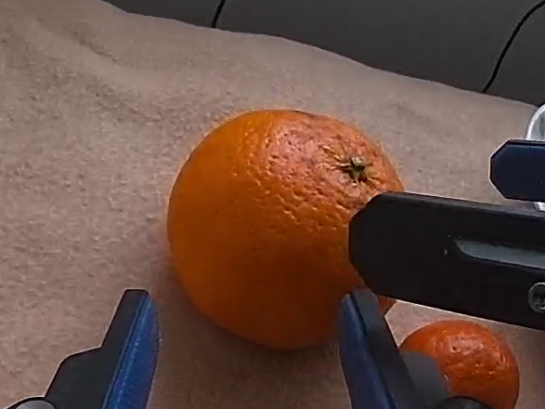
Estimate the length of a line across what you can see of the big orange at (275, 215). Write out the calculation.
Real size ≈ 6.5 cm
Edge pixels: (228, 330), (317, 115)
Apparent size = sqrt((317 - 228)^2 + (330 - 115)^2) = 233 px
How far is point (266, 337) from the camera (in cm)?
14.9
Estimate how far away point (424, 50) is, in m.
0.443
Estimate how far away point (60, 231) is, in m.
0.170
